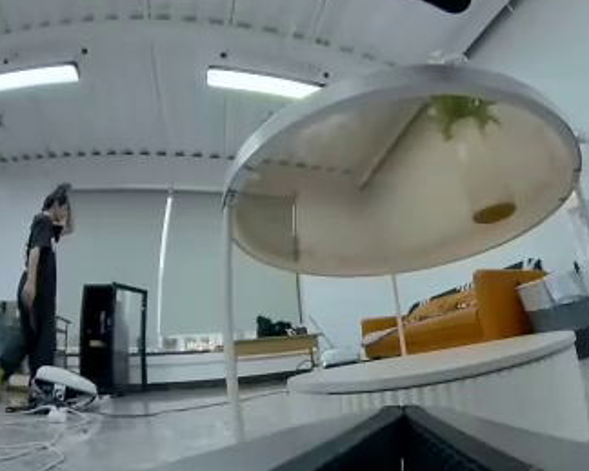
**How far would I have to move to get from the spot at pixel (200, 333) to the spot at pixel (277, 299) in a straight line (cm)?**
101 centimetres

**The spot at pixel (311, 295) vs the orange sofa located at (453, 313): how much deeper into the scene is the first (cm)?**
216 centimetres

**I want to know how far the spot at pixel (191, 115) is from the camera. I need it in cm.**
324 centimetres

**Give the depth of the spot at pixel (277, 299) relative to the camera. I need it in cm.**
358 centimetres

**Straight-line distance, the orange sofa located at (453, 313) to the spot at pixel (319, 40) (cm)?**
260 centimetres

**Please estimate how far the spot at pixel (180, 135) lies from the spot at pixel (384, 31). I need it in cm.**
258 centimetres

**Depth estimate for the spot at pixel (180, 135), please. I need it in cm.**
352 centimetres

